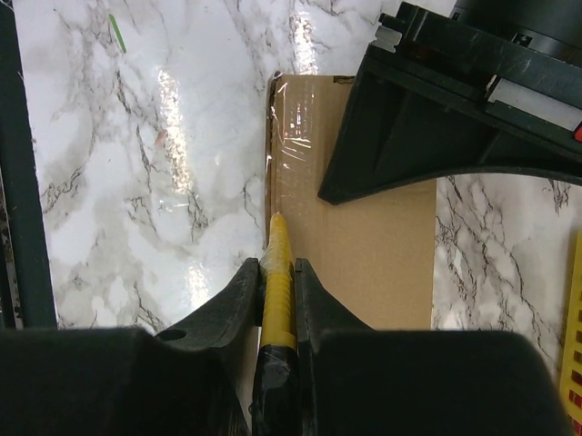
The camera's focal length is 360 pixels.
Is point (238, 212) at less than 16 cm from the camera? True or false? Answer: False.
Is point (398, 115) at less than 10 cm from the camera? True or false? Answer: False.
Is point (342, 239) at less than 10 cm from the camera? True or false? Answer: False.
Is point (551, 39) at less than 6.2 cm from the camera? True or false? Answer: False.
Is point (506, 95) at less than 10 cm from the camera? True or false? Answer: False.
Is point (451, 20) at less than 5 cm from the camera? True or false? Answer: False.
